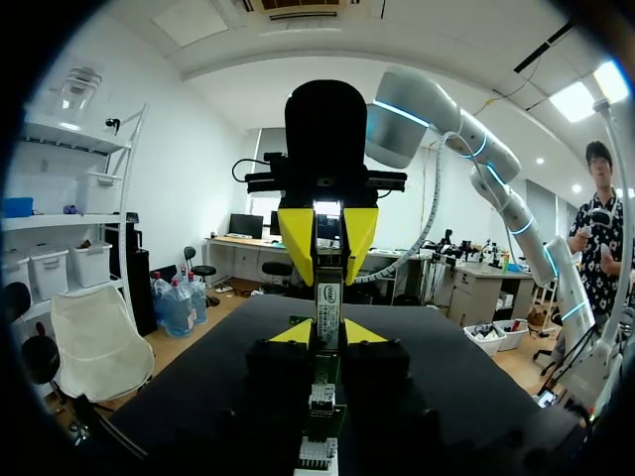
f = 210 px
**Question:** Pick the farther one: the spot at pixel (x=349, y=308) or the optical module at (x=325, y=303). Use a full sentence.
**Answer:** Depth comparison of the spot at pixel (x=349, y=308) and the optical module at (x=325, y=303): the farther is the spot at pixel (x=349, y=308).

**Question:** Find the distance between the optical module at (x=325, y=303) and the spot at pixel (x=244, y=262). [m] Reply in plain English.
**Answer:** Straight-line distance, the optical module at (x=325, y=303) to the spot at pixel (x=244, y=262): 3.461m.

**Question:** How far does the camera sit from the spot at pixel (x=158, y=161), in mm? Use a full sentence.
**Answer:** The range from the camera to the spot at pixel (x=158, y=161) is 1500mm.

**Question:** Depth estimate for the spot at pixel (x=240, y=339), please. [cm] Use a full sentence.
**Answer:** The camera is separated from the spot at pixel (x=240, y=339) by 41.0cm.

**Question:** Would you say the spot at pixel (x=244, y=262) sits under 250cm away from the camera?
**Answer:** no

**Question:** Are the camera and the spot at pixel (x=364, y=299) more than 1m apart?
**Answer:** yes

